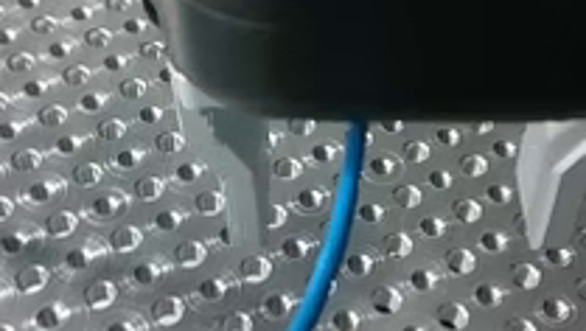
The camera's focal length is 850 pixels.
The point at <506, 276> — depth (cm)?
It's 25.7 centimeters away.
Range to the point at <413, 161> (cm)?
28.5 centimeters or so.
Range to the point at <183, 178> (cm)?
27.5 centimeters.
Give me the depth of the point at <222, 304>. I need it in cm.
The depth is 24.5 centimeters.
